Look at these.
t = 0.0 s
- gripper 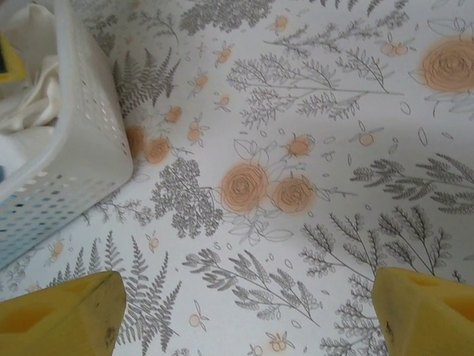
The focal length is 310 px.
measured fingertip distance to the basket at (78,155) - 18cm
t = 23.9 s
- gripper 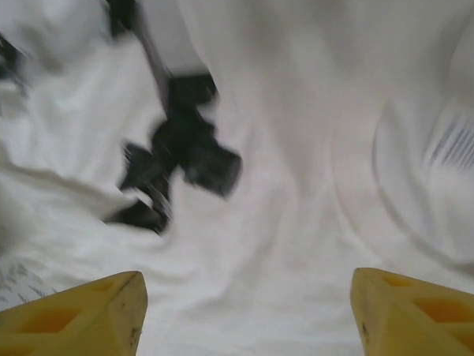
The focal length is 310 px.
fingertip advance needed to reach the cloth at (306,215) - 10cm
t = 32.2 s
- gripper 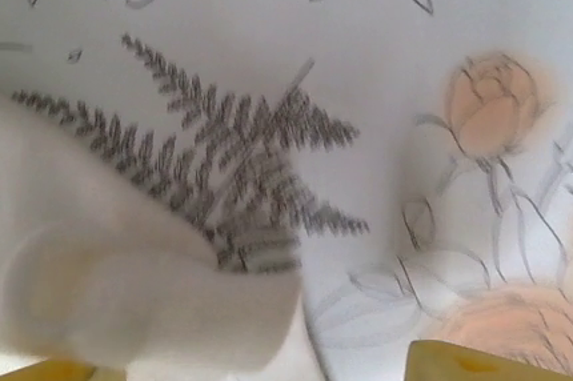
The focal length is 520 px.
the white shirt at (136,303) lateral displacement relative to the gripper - left: 3cm
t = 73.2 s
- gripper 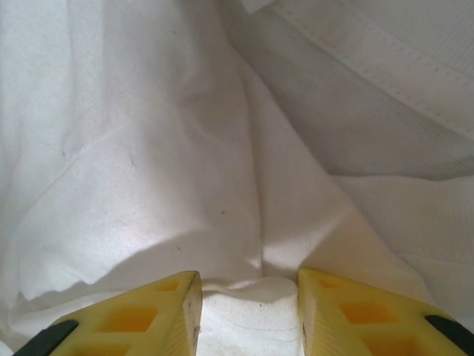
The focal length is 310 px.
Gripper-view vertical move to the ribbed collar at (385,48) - up
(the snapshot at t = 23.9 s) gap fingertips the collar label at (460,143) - 14cm
